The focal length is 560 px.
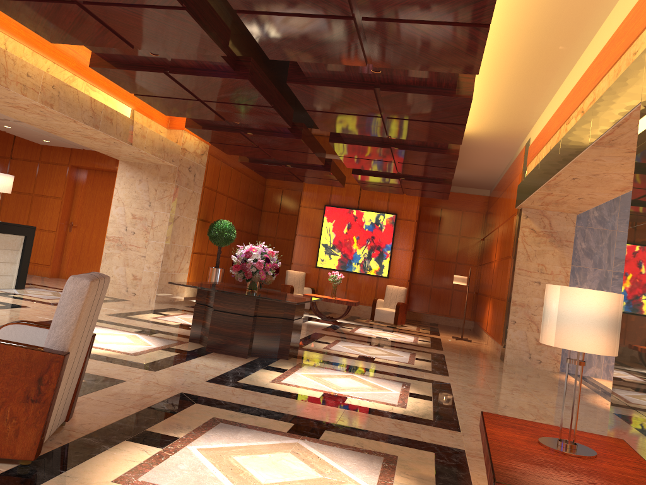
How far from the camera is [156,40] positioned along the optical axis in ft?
19.3

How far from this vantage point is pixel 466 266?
656 inches

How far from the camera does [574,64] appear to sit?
709 centimetres

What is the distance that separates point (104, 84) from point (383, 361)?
6195 millimetres

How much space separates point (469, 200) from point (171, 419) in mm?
14235

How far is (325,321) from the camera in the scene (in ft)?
39.6

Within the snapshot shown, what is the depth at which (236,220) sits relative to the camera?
52.0 feet

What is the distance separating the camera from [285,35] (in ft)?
17.2

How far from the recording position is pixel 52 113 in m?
7.78

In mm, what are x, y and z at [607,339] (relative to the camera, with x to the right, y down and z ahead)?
(1256, 526, 2465)

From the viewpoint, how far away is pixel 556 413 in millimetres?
5992

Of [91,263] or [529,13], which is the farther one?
[91,263]

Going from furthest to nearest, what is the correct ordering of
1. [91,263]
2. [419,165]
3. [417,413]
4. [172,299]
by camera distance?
[91,263] > [172,299] > [419,165] > [417,413]

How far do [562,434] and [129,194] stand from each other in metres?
10.1

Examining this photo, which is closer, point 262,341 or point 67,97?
point 262,341

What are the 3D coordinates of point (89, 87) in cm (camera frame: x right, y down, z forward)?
(-365, -207, 874)

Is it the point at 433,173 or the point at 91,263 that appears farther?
the point at 91,263

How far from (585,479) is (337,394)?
342cm

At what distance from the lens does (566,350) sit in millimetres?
9655

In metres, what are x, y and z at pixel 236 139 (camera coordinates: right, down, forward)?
(-1.60, -1.49, 10.41)

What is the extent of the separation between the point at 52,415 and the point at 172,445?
745mm

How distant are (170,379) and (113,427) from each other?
145cm

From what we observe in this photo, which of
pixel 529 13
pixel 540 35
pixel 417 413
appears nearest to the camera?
pixel 417 413
